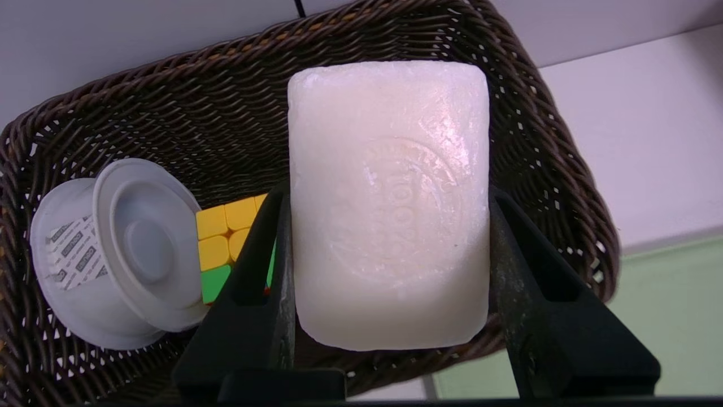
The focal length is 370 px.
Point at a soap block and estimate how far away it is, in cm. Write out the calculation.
Position in the image: (390, 208)
Edges: (387, 62), (393, 350)
Span in pixels = √((393 - 387)² + (350 - 62)²) = 288 px
Real span ≈ 8.8 cm
Distance = focal length · real span / span in pixels = 370 · 8.8 / 288 = 11.3 cm
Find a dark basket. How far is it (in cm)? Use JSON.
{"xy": [542, 141], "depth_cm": 18.0}
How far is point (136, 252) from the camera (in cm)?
19.9
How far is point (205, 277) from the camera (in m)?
0.203
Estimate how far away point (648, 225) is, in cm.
25.8
